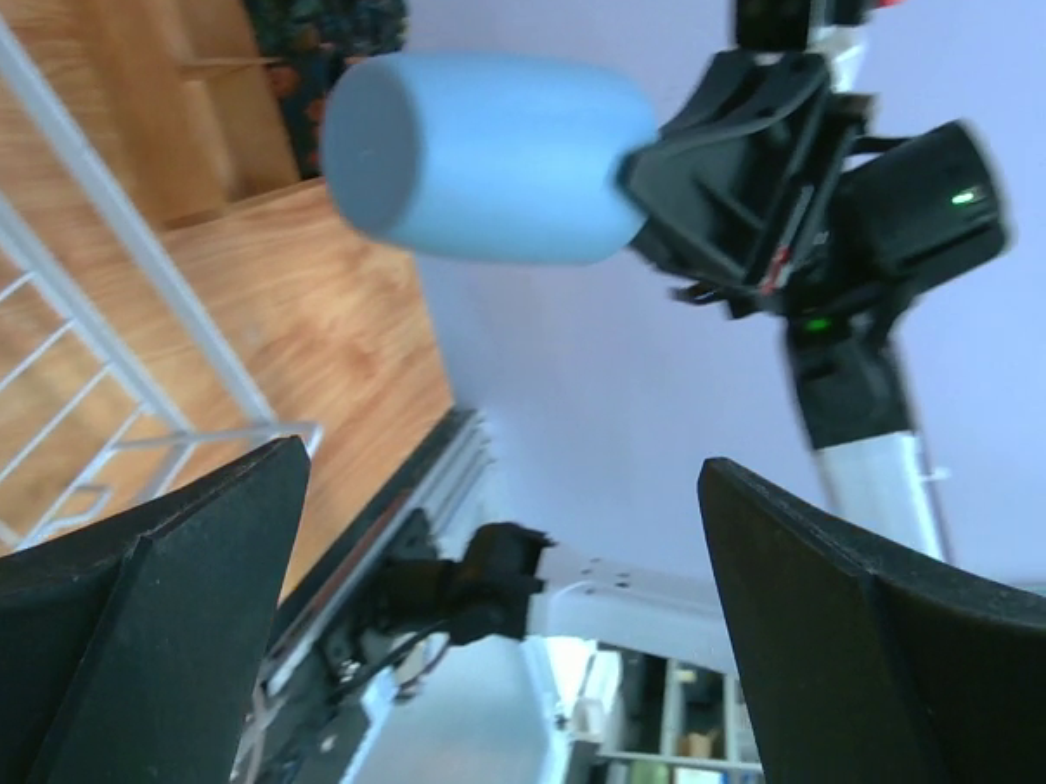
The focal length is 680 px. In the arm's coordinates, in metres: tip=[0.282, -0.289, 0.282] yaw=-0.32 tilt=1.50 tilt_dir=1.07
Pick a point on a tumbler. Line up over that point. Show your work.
Tumbler: at (492, 158)
Where the gripper would land: left of the picture
Gap right in the picture ~ 0.000 m
Gap up in the picture ~ 0.095 m
Picture right, in the arm's axes = (cos(yaw), sin(yaw)) = (cos(-0.32), sin(-0.32)) = (0.949, -0.315)
Picture up, in the arm's axes = (-sin(yaw), cos(yaw)) = (0.315, 0.949)
Move = gap right * picture right + gap up * picture up = 0.000 * (0.949, -0.315) + 0.095 * (0.315, 0.949) = (0.030, 0.090) m
Goal = tip + move = (0.282, -0.289) + (0.030, 0.090) = (0.312, -0.199) m
Length of the move = sqrt(0.030**2 + 0.090**2) = 0.095 m
Lined up to begin with (within 0.02 m)? 0.095 >= 0.02, so no
